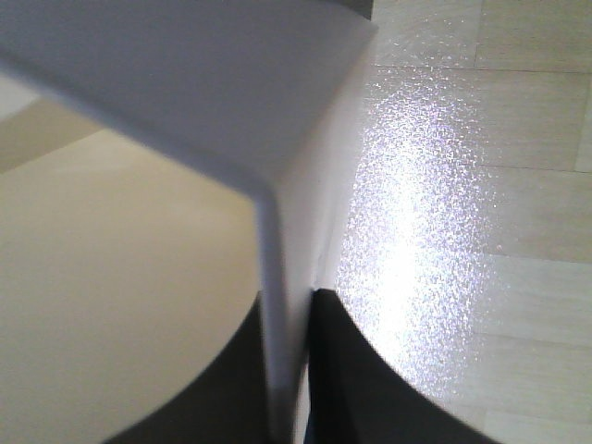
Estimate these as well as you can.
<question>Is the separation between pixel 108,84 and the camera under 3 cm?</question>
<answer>Nope</answer>
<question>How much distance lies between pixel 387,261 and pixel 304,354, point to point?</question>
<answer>0.568 m</answer>
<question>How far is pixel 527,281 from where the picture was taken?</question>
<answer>0.636 m</answer>
